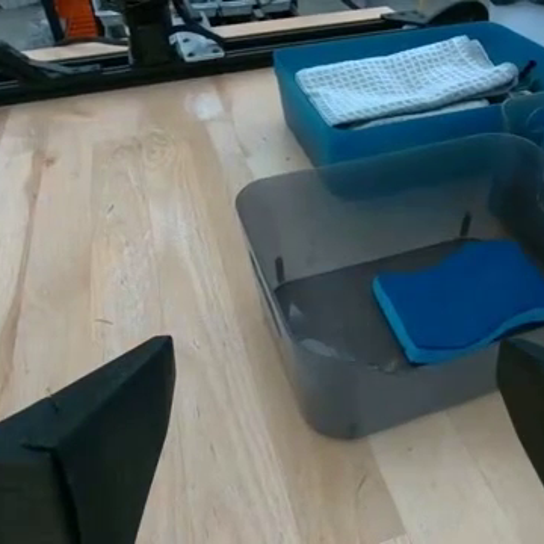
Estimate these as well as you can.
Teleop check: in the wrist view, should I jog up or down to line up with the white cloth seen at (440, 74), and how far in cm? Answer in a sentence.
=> Move 7.2 cm up.
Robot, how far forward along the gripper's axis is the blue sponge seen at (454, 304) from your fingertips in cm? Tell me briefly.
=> About 17.5 cm, forward only.
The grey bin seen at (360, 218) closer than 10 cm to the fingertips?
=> no
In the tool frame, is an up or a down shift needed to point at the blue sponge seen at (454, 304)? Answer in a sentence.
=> For pointing at the blue sponge seen at (454, 304), the required vertical shift in the gripper frame is down.
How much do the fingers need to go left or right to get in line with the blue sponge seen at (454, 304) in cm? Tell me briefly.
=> From here, 8.4 cm to the right.
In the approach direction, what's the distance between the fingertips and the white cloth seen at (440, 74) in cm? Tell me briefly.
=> 39.7 cm or so.
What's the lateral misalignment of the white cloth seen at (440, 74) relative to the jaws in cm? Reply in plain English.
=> For the white cloth seen at (440, 74): 12.2 cm to the right.
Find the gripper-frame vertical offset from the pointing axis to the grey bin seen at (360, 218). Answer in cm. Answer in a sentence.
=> The gripper's vertical error to the grey bin seen at (360, 218), expressed in its own frame, is 2.3 cm down.
